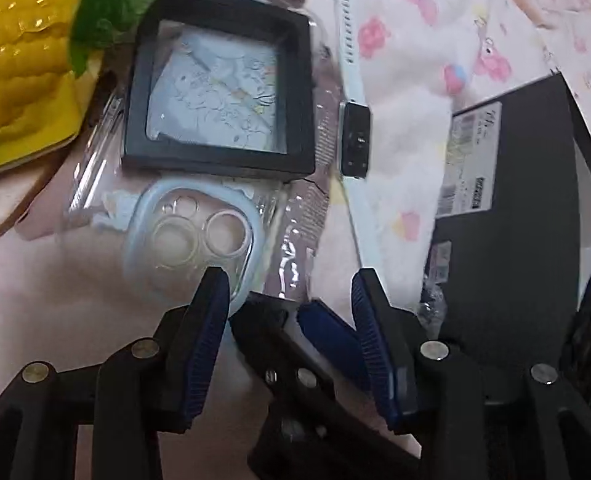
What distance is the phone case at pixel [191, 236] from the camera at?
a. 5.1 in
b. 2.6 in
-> a
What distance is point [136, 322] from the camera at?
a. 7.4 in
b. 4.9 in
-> b
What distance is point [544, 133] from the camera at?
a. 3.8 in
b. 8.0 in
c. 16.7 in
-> b
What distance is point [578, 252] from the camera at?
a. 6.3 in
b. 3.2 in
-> a
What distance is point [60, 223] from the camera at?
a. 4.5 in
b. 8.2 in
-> a
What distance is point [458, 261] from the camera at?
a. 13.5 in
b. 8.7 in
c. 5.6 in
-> b
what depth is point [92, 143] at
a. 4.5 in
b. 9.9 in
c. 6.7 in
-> a
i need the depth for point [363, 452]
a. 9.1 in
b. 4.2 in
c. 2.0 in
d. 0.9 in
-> b
